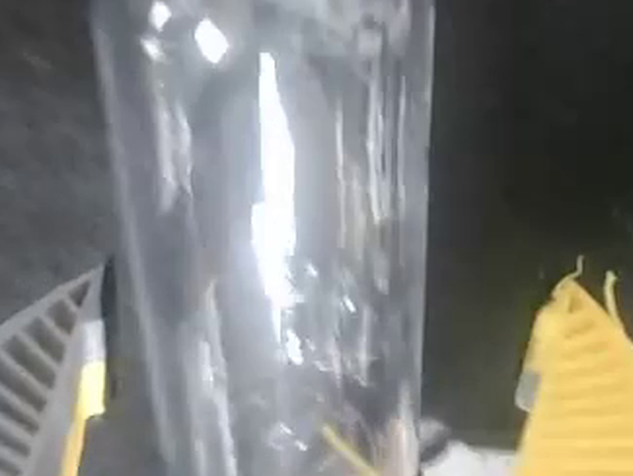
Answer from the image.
**How far away does the spot at pixel x=583, y=359 sit from the point where this was shot?**
That's 119 mm.

**Compute the depth of the spot at pixel x=595, y=203 in camera coordinates.**
The spot at pixel x=595, y=203 sits about 163 mm away.

**How far away does the spot at pixel x=495, y=422 sit from the point where this was shot?**
It's 184 mm away.

**Work out how far the spot at pixel x=43, y=192 is from the camera's viewpoint.**
I'd say 149 mm.

